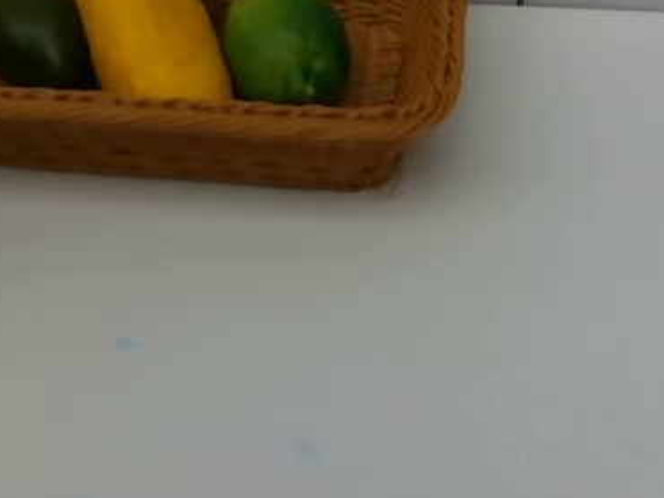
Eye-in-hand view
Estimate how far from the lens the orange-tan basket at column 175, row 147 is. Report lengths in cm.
Maybe 52.0 centimeters.
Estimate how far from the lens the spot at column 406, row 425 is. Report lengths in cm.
Maybe 44.2 centimeters.
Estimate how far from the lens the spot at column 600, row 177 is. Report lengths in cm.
Maybe 54.9 centimeters.
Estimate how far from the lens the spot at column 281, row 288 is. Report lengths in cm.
Maybe 49.9 centimeters.
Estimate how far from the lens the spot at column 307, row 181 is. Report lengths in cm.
Maybe 53.8 centimeters.
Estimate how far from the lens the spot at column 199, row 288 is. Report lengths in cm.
Maybe 50.1 centimeters.
